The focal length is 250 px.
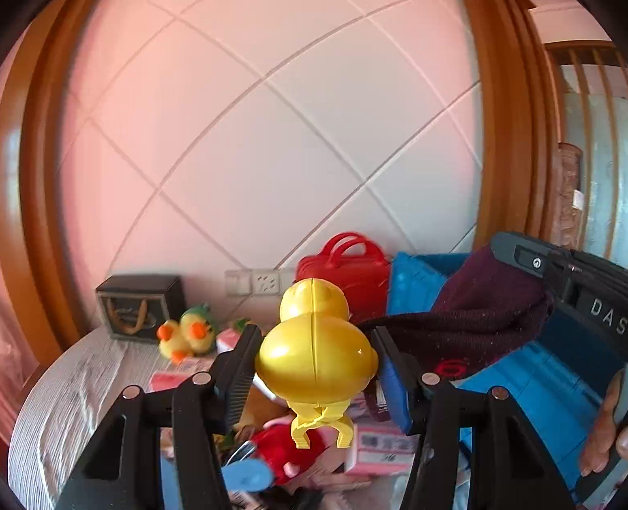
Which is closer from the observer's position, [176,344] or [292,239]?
[176,344]

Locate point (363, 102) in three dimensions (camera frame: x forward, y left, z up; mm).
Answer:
(617, -143, 445)

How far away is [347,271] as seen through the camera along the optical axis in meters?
0.601

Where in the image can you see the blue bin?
(513,390)

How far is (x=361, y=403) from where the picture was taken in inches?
17.36

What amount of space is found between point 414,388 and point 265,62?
76.1 centimetres

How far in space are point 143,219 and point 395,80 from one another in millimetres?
869

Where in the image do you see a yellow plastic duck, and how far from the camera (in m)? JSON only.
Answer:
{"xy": [315, 349], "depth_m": 0.088}

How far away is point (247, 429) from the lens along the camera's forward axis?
318 millimetres

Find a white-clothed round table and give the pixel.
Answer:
(71, 382)

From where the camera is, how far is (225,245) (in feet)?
2.227

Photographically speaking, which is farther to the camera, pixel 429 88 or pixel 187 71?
pixel 429 88

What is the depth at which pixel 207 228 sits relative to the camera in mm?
654

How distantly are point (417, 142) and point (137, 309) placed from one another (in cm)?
96.6

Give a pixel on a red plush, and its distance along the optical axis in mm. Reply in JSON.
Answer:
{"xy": [282, 451], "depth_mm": 266}

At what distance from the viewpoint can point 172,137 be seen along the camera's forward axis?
1.811 feet

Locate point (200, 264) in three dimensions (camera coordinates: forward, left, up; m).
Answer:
(0.681, 0.334, -0.027)

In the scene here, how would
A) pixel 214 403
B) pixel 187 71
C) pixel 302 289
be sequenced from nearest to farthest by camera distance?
pixel 214 403, pixel 302 289, pixel 187 71

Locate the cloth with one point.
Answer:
(477,313)

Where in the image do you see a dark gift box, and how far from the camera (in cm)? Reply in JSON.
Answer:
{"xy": [138, 305], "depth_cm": 54.6}

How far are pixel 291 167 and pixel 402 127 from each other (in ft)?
1.206

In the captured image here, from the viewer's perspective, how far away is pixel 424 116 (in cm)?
65.6

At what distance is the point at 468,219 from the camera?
31.53 inches
